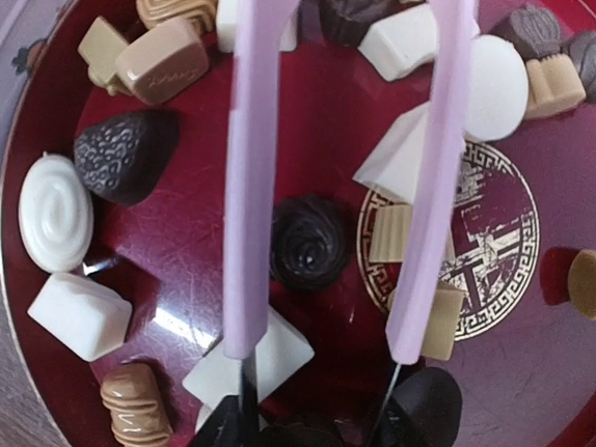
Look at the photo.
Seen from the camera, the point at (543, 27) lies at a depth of 0.092 m.
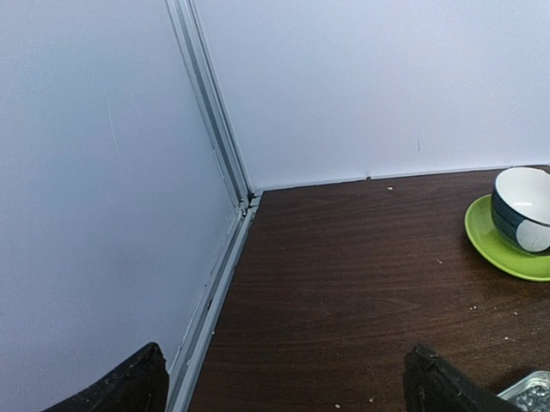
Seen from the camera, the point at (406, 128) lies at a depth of 0.416 m.
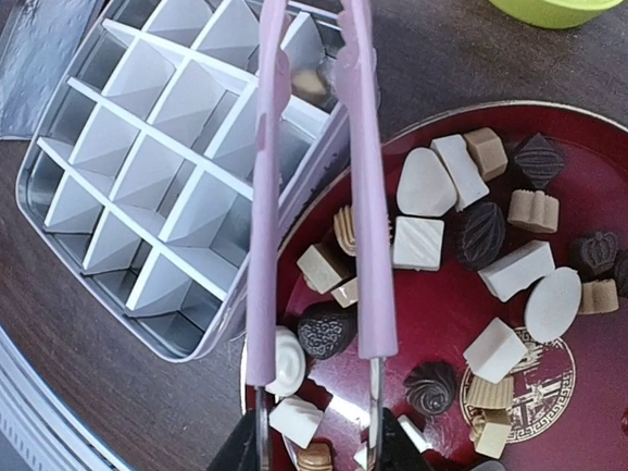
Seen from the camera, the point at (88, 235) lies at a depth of 0.217 m.
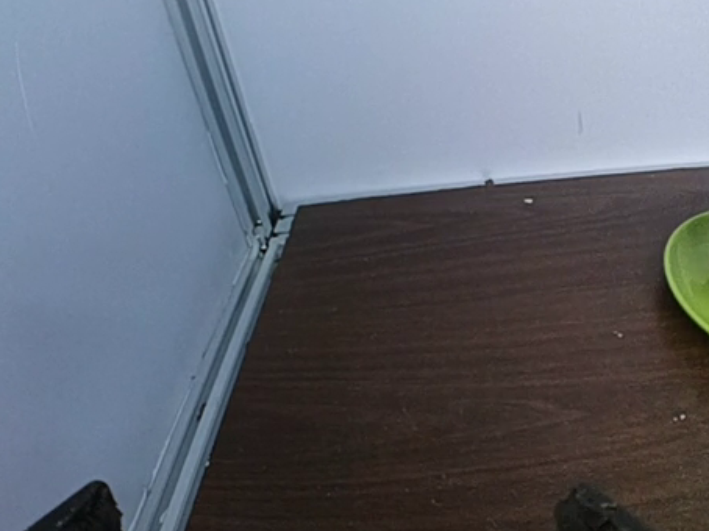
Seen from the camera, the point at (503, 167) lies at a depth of 0.469 m.
